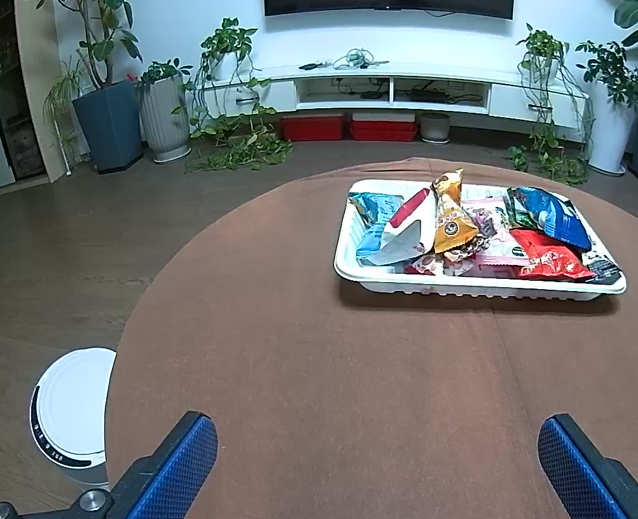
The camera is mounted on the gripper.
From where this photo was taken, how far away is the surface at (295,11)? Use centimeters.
Approximately 191.7 cm.
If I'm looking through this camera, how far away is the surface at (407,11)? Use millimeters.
Maybe 1837 mm.
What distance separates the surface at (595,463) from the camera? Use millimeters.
Depth: 67 mm.
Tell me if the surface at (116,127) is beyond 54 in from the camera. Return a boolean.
True
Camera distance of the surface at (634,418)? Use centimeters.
Depth: 20.7 cm.
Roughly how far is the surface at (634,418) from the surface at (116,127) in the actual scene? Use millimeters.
Straight line: 2583 mm.
